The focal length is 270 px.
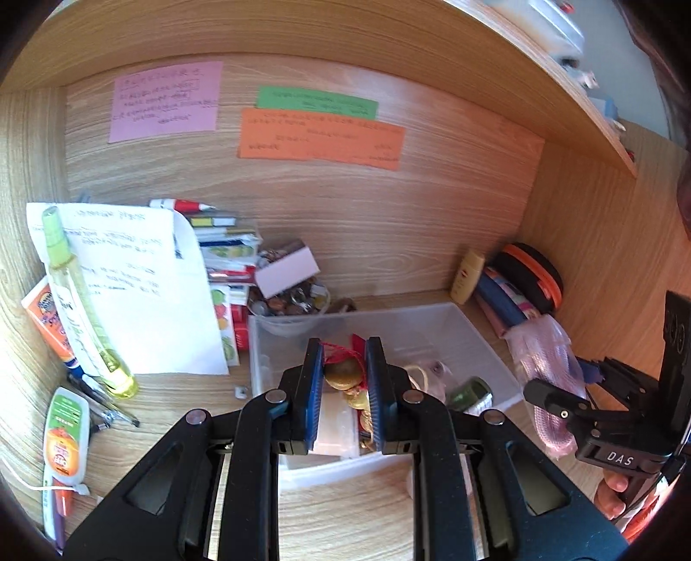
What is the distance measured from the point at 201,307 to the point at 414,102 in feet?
1.145

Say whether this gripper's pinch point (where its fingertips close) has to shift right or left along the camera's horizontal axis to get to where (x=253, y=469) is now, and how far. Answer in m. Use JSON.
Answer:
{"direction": "left", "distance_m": 0.022}

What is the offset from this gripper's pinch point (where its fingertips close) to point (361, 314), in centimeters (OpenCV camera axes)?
(1.8, 0.4, 16.1)

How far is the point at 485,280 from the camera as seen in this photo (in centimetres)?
43.1

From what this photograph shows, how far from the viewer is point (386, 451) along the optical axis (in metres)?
0.066

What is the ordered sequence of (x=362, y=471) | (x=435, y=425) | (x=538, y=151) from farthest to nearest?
(x=538, y=151) > (x=362, y=471) > (x=435, y=425)

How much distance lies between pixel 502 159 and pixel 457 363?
1.143 feet

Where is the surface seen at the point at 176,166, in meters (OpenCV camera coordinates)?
(-0.202, -0.135, 0.248)

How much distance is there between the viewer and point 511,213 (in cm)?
44.4

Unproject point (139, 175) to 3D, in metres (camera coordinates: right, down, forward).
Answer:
(-0.253, -0.127, 0.234)

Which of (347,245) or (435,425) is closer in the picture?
(435,425)

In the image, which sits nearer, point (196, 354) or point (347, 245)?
point (196, 354)

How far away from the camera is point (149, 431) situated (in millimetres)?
183

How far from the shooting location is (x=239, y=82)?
0.218 metres

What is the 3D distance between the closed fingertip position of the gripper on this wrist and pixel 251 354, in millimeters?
123

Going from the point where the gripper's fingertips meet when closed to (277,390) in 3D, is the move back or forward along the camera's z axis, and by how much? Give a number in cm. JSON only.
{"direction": "back", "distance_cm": 4.9}

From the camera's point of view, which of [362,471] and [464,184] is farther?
[464,184]

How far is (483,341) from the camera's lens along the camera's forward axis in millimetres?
277

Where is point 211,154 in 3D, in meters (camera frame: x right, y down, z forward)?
(-0.157, -0.147, 0.257)

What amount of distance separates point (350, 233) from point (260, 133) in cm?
18.6

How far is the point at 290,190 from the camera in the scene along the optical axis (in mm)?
315

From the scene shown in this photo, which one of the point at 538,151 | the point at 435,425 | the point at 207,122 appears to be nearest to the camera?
the point at 435,425

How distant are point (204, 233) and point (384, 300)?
0.303 metres

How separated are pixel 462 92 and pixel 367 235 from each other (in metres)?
0.253

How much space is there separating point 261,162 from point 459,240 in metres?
0.352

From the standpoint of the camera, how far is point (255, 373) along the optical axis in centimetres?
20.0

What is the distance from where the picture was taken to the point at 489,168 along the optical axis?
0.374m
